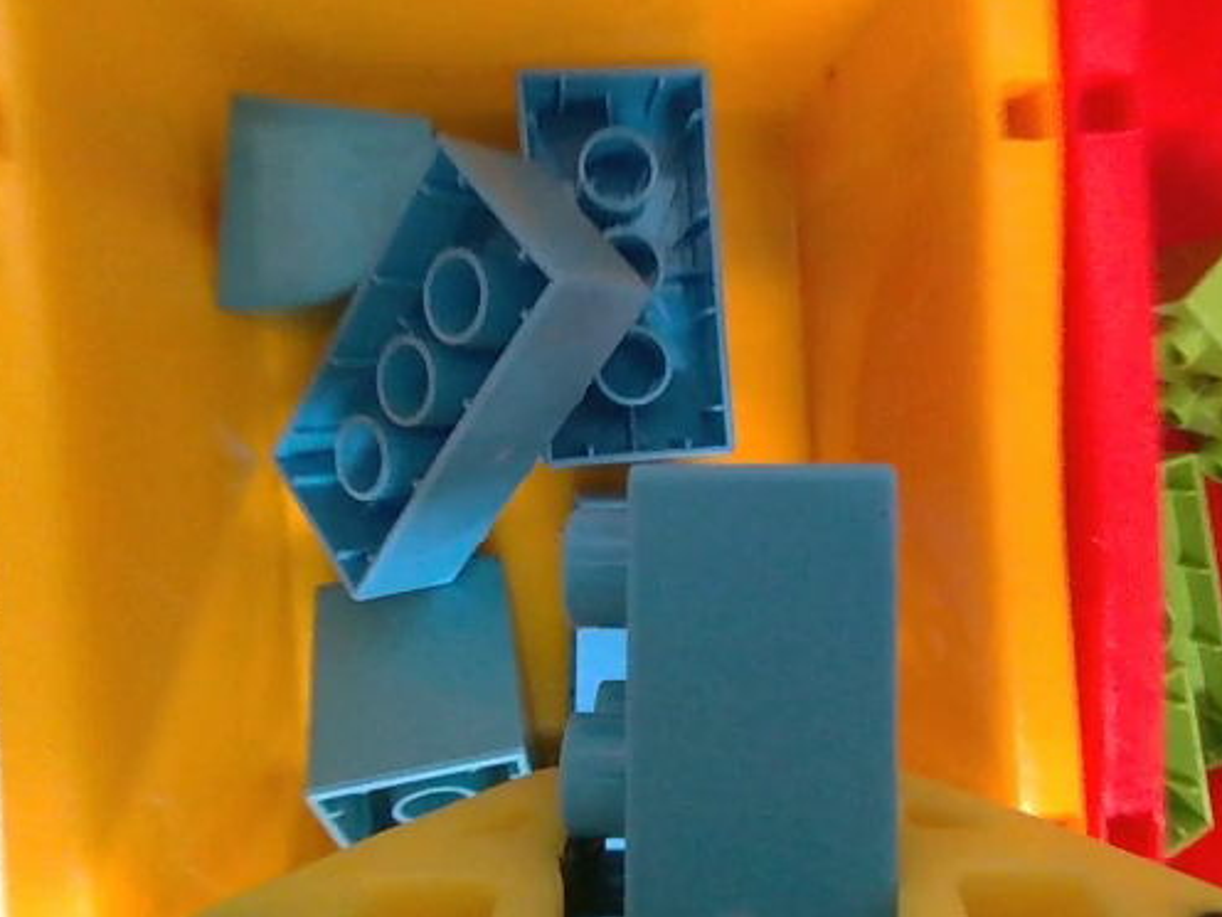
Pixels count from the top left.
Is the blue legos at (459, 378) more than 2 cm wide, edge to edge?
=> Yes
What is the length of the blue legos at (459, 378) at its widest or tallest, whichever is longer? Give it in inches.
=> I'd say 2.7 in.
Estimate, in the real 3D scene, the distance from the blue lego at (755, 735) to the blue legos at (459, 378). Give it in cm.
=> ~8.8 cm
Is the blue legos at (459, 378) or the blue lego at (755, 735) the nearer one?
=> The blue lego, I think.
